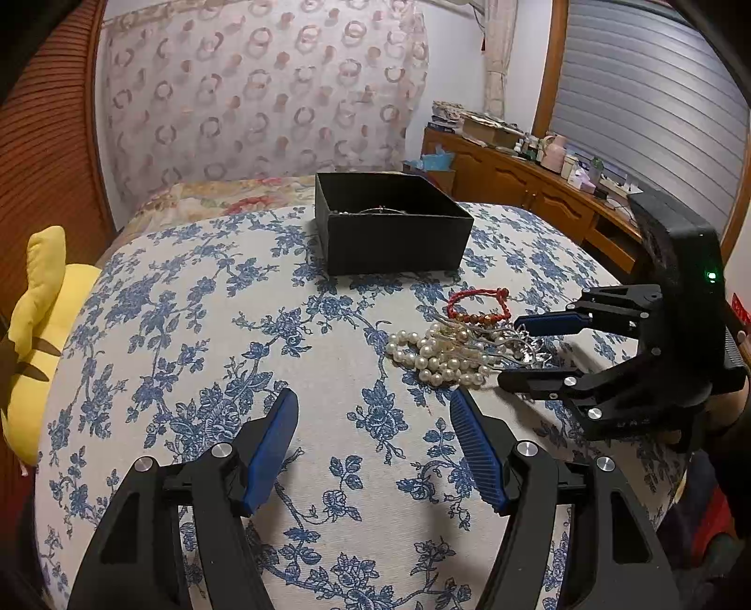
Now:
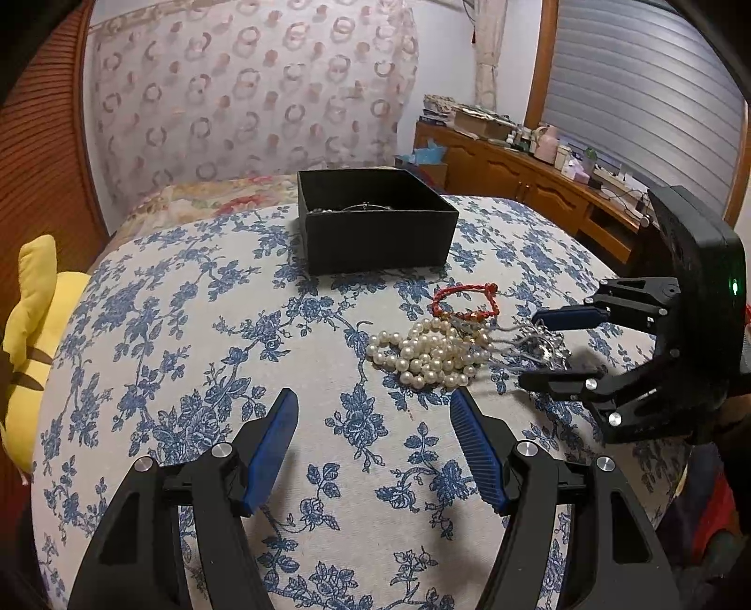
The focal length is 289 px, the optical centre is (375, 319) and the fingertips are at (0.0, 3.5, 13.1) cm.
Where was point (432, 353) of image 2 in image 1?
[449, 353]
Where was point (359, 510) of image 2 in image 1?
[380, 503]
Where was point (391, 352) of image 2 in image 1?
[410, 350]
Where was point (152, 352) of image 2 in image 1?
[169, 344]
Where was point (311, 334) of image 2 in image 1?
[331, 331]
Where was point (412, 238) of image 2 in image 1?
[427, 242]
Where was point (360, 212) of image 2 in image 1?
[377, 215]
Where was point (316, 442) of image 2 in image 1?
[338, 436]
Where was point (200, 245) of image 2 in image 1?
[216, 242]
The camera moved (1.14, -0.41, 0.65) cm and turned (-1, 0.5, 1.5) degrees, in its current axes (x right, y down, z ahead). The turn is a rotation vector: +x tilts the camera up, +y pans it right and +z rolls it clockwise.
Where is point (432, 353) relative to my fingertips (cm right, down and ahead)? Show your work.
In image 1: (449, 353)
Lens distortion: small
With the camera's turn undone = (449, 353) rotated by (1, -0.5, -1.5) degrees = (447, 346)
Disparity in x = 447 − 432 = 15 px
Pixels from centre = 447 − 375 = 72 px
Depth = (focal length × move right − pixels from centre × move ahead) / disparity = (289 × 1.14 − 72 × 0.65) / 15 = (329.46 − 46.8) / 15 = 282.66 / 15 = 18.8 cm
Right of the camera = (x − centre x) × depth / focal length = (432 − 375) × 18.8 / 289 = 3.7 cm
Down from the camera = (y − centre y) × depth / focal length = (353 − 319) × 18.8 / 289 = 2.2 cm
From the fingertips = (right, down, depth) − fingertips = (3.7, 2.2, 18.8) − (0.0, 3.5, 13.1) = (3.7, -1.3, 5.7) cm
Between the fingers? no
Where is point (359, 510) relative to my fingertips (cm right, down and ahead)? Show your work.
In image 1: (380, 503)
Lens distortion: too large to triangulate
Depth by eye ≈ 11.3 cm
Right of the camera ≈ -0.7 cm
Down from the camera ≈ 8.9 cm
From the fingertips = (right, down, depth) − fingertips = (-0.7, 8.9, 11.3) − (0.0, 3.5, 13.1) = (-0.7, 5.4, -1.8) cm
Between the fingers? no
